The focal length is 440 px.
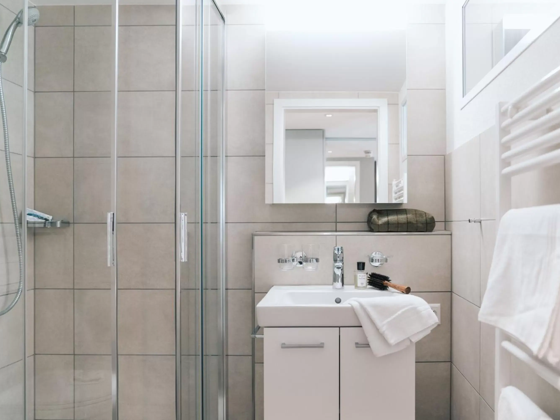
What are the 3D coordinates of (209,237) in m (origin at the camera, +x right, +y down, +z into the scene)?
(-0.30, 0.12, 1.90)

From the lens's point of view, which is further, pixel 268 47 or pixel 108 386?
pixel 268 47

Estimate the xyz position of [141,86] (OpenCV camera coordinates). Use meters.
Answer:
(-0.42, -0.38, 1.36)

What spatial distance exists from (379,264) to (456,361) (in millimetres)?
578

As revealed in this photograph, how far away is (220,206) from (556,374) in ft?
5.14

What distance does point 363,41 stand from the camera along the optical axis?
2.24 metres

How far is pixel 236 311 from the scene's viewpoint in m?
2.25

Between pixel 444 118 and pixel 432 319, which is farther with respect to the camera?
pixel 444 118

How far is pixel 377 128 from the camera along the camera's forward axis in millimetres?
2215

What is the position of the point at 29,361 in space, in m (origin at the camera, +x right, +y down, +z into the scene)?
(-0.58, 0.35, 1.04)

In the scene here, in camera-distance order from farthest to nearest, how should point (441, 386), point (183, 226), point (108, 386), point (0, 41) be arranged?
point (441, 386) > point (183, 226) > point (108, 386) > point (0, 41)

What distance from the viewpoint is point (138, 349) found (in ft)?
4.41

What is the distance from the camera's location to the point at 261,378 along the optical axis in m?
2.21

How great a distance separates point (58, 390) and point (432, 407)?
176 centimetres

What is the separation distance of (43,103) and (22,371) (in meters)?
0.64

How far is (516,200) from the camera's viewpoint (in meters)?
1.36

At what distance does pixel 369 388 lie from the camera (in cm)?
169

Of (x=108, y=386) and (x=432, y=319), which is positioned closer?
(x=108, y=386)

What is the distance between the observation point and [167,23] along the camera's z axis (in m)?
1.45

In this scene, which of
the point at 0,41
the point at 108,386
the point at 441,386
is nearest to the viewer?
the point at 0,41

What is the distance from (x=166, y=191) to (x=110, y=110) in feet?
1.05

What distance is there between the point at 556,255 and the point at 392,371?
38.0 inches

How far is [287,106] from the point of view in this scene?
7.35 feet
